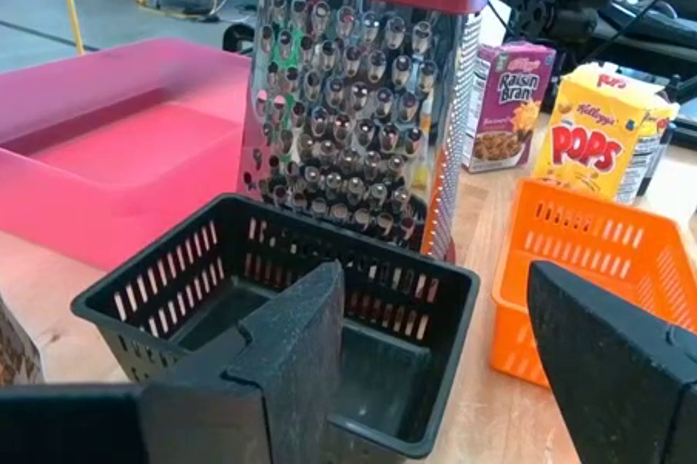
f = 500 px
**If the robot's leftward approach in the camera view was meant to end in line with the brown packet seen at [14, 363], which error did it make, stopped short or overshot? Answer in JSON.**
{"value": "stopped short"}

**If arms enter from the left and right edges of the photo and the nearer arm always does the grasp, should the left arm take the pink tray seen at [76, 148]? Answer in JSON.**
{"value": "yes"}

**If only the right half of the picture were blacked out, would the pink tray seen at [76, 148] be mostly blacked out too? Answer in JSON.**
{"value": "no"}

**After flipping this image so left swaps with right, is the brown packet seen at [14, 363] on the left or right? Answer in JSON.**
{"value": "right"}

